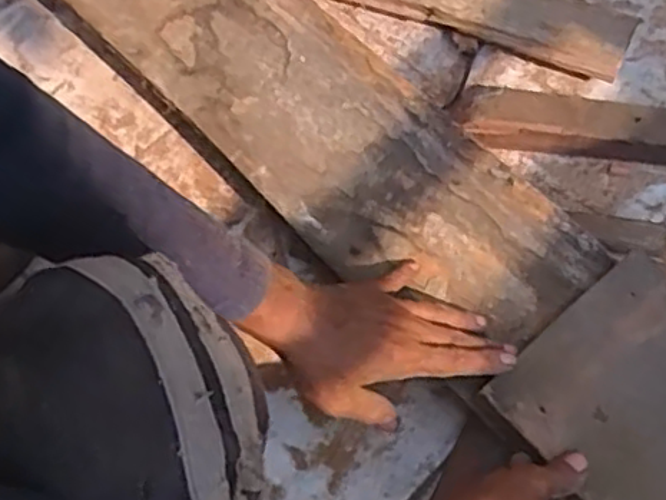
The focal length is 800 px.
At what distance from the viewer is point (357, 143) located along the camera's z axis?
671 millimetres

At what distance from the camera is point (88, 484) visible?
0.924 ft

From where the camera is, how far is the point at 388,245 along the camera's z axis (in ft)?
2.07

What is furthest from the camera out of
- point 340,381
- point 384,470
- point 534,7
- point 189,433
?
point 534,7

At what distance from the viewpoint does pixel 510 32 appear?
0.76m

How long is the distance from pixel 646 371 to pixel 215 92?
16.33 inches

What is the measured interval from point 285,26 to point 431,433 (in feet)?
1.23

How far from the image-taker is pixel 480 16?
770 mm

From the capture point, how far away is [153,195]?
451 millimetres

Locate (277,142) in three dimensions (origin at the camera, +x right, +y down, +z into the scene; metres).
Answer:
(-0.046, -0.090, 0.674)

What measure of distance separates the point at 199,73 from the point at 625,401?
437 mm

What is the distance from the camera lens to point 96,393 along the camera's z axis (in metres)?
0.29

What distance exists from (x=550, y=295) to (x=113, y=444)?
412 millimetres

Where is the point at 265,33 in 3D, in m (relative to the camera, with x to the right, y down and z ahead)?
(-0.059, -0.192, 0.718)

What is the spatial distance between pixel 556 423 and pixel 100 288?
352 mm

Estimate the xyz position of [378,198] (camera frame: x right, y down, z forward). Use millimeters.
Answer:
(38, -42, 649)

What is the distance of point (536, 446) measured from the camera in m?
0.54

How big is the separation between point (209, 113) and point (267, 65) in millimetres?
67

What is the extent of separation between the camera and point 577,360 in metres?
0.56

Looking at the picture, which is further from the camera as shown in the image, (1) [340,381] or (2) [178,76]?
(2) [178,76]

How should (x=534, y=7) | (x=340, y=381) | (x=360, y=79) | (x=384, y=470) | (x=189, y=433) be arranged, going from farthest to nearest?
(x=534, y=7) → (x=360, y=79) → (x=384, y=470) → (x=340, y=381) → (x=189, y=433)

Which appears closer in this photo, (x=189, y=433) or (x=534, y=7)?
(x=189, y=433)

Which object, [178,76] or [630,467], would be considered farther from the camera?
[178,76]
